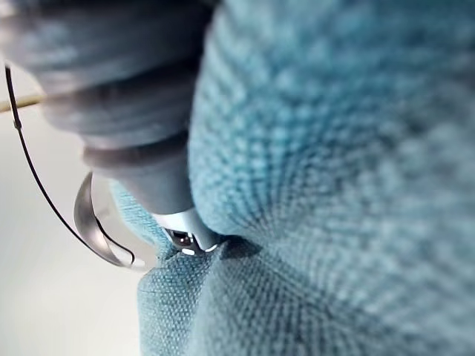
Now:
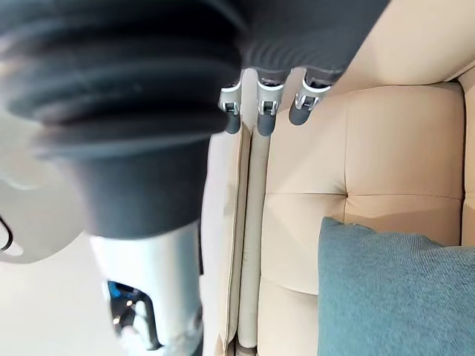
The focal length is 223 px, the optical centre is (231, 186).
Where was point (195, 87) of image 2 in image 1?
on the gripper
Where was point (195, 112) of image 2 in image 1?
moved
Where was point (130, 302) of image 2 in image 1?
moved
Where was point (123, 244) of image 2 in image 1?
moved
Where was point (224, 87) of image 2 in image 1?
moved
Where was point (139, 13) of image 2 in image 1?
on the gripper
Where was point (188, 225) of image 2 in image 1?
on the gripper
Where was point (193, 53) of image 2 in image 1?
on the gripper
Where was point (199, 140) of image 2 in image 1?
on the gripper
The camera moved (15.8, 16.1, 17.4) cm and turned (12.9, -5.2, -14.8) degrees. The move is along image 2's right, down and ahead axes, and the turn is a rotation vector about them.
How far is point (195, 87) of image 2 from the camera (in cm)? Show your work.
In image 1: it moves with the camera, so can't triangulate
Estimated depth: about 5.6 cm
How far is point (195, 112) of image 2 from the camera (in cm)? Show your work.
In image 1: it moved, so can't triangulate
Estimated depth: about 5.8 cm
